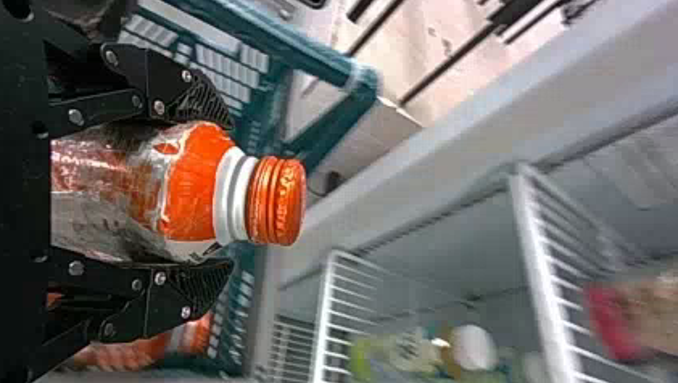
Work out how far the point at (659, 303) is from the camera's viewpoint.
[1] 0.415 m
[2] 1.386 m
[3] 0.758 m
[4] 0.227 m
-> 4
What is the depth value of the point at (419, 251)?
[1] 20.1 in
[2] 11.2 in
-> 1
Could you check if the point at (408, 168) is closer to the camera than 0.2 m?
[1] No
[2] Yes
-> 1
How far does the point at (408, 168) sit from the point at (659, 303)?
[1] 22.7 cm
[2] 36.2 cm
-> 1
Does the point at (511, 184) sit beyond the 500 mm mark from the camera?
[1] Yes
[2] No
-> 2
